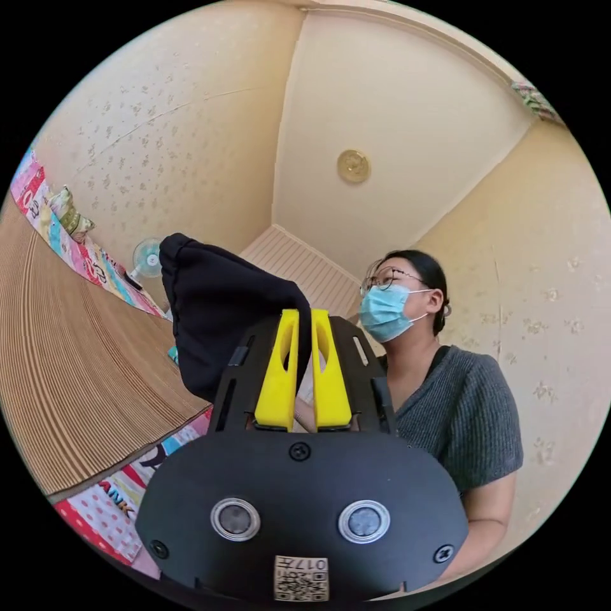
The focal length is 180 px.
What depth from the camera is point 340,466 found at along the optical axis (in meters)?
0.042

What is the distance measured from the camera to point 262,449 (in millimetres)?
46

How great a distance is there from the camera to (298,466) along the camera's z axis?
4.2cm

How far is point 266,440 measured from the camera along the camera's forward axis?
0.049m

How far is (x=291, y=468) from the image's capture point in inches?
1.64

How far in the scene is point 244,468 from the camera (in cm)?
4.1

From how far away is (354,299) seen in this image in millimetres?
3608

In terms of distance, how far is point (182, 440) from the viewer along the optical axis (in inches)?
16.92

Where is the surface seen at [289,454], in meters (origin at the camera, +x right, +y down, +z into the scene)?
(-0.006, 0.044, 0.045)

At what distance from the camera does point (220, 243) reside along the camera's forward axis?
2556mm

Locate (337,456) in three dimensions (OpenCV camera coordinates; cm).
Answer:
(0.9, 4.5, 4.5)

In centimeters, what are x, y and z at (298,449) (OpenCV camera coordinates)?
(-0.3, 4.5, 4.9)
